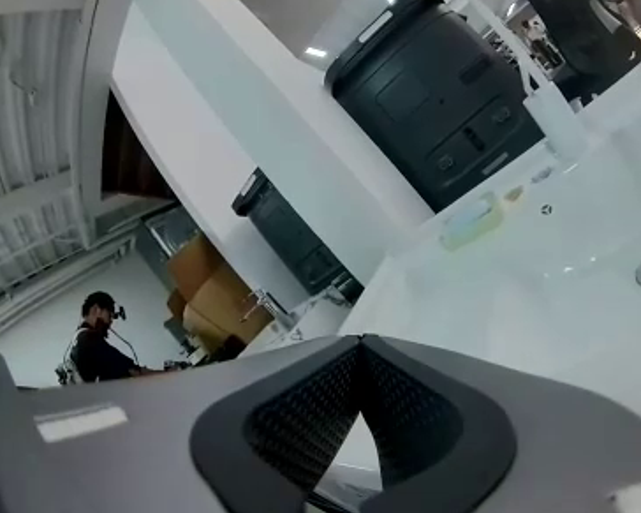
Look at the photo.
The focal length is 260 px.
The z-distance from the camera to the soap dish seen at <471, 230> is 38.5 centimetres.
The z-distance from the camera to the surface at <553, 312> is 27.5 centimetres.
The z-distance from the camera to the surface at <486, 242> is 37.6 centimetres.
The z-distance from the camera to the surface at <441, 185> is 74.9 centimetres.
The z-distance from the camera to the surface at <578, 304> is 25.8 centimetres.
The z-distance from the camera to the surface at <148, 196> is 268.0 centimetres.
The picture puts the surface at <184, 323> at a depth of 160.4 centimetres.
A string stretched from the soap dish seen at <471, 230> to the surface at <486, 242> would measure 3.3 centimetres.
